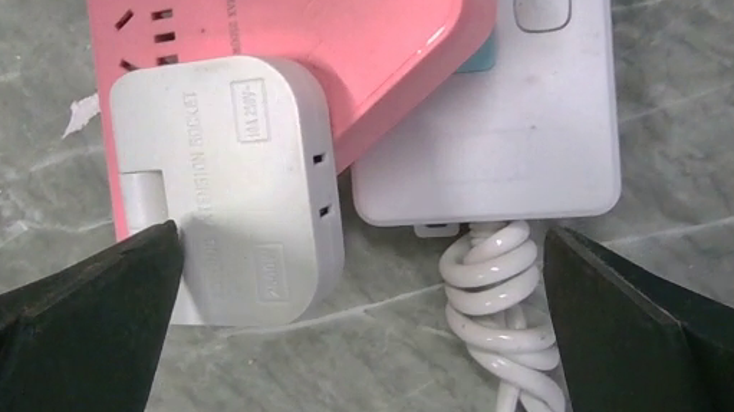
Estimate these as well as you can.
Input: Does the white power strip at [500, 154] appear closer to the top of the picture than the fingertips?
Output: yes
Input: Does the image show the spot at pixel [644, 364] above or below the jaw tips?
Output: below
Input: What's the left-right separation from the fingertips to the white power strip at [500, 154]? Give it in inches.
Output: right by 1.5 in
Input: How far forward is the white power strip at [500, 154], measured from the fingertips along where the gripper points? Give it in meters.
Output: 0.036 m
